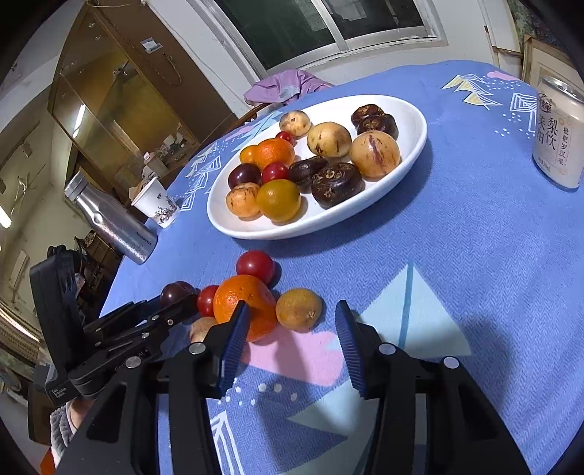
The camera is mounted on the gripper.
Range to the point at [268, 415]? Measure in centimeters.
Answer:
11.8 cm
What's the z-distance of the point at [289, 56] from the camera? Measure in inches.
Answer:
39.6 in
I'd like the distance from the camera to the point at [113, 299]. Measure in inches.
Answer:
13.4 in
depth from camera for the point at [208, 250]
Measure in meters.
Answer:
0.257 m
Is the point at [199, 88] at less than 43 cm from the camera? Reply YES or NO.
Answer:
NO
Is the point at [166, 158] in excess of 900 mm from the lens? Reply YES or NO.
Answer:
YES
